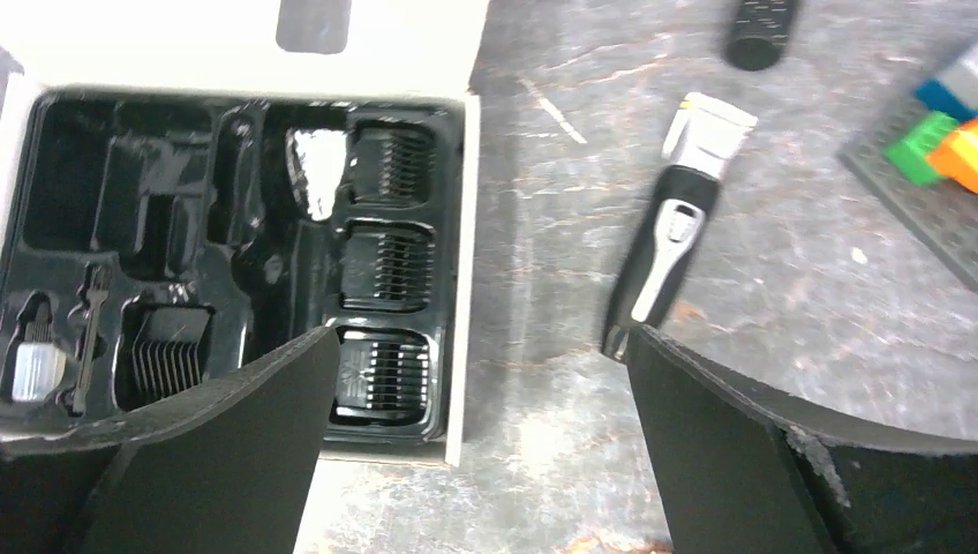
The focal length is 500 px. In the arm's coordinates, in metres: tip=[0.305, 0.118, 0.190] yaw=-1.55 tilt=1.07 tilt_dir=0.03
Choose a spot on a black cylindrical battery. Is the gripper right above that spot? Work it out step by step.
Black cylindrical battery: at (759, 57)
Where the gripper would land: (487, 355)
Gap right in the image ≈ 0.185 m
Gap up in the image ≈ 0.198 m
Image right, in the arm's axes = (cos(yaw), sin(yaw)) = (cos(-1.55), sin(-1.55)) = (0.021, -1.000)
Image up, in the arm's axes = (-sin(yaw), cos(yaw)) = (1.000, 0.021)
Move = gap right × image right + gap up × image up = 0.185 × (0.021, -1.000) + 0.198 × (1.000, 0.021) = (0.202, -0.181) m
Target = tip + move = (0.305, 0.118) + (0.202, -0.181) = (0.507, -0.063) m
Length of the move = √(0.202² + (-0.181)²) = 0.271 m
Lined up (within 0.02 m)? 0.271 ≥ 0.02, so no
